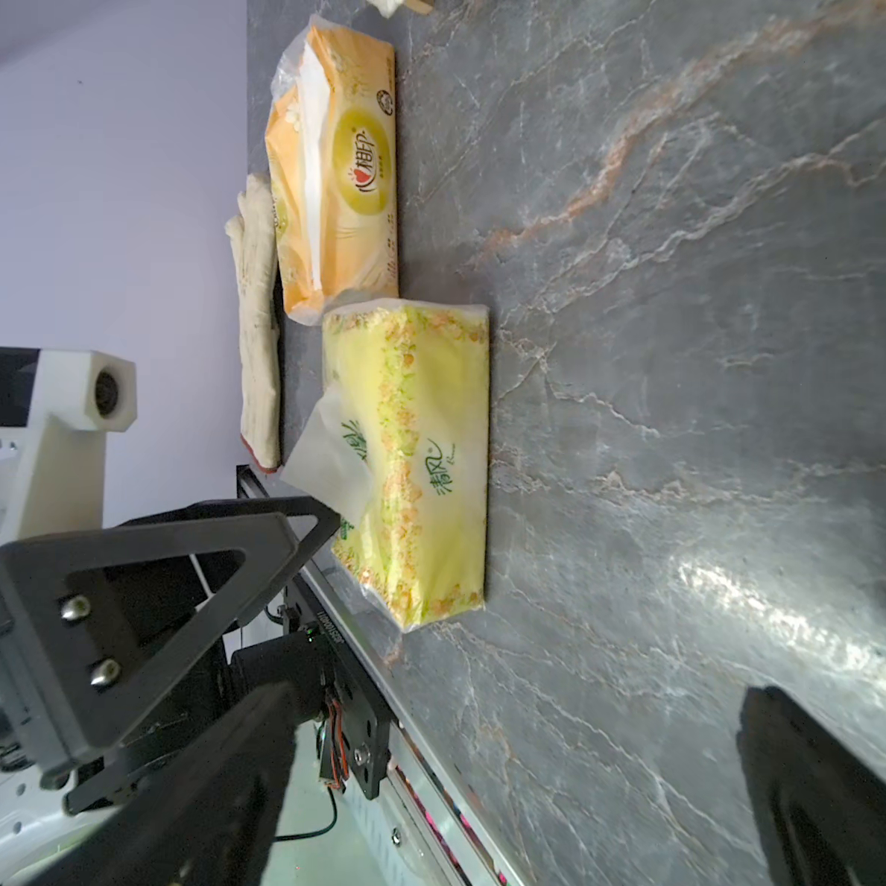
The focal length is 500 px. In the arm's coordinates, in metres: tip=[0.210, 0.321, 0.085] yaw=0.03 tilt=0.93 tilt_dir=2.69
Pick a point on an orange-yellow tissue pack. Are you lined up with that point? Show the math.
Orange-yellow tissue pack: pixel (331, 116)
Where the gripper would land if lowered vertically: (714, 613)
Offset right in the image: about -0.176 m
Offset up in the image: about 0.177 m
Image right, in the arm's axes = (cos(yaw), sin(yaw)) = (cos(0.03), sin(0.03)) = (1.000, 0.030)
Image up, in the arm's axes = (-sin(yaw), cos(yaw)) = (-0.030, 1.000)
Move = offset right * image right + offset up * image up = -0.176 * (1.000, 0.030) + 0.177 * (-0.030, 1.000) = (-0.181, 0.172) m
New position = tip + move = (0.210, 0.321) + (-0.181, 0.172) = (0.029, 0.493) m
Distance to move = sqrt((-0.181)^2 + 0.172^2) = 0.250 m
Lined up (within 0.02 m)? 0.250 >= 0.02, so no
